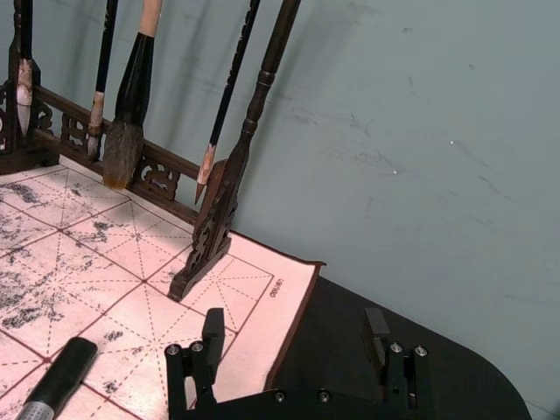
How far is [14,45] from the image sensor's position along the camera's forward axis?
32.3 centimetres

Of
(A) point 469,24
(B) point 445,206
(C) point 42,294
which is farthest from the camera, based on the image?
(B) point 445,206

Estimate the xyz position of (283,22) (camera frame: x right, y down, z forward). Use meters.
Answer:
(0.002, -0.137, 0.249)

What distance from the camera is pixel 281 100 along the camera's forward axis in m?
0.386

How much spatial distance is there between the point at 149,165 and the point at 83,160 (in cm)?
7.7

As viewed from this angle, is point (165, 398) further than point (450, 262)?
No

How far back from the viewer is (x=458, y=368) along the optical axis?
354mm

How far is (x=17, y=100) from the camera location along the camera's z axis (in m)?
0.335

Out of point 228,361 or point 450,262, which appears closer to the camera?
point 228,361

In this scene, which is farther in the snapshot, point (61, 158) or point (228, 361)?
point (61, 158)

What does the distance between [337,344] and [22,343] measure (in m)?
0.250

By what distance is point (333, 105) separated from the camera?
37.3 centimetres

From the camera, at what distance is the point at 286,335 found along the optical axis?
314 mm

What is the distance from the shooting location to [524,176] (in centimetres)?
34.3

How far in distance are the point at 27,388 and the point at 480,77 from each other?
43.9 centimetres

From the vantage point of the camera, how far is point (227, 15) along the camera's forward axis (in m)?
0.372

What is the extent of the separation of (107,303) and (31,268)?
7.1cm

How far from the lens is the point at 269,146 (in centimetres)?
40.6

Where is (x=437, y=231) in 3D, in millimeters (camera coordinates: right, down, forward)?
(176, 24, 383)

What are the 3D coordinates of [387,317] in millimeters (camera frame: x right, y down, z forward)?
(123, 124, 398)

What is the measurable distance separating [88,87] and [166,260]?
10.56 inches

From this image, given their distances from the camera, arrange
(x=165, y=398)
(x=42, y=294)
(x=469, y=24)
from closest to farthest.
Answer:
(x=165, y=398)
(x=42, y=294)
(x=469, y=24)

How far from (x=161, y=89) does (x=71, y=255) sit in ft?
0.729
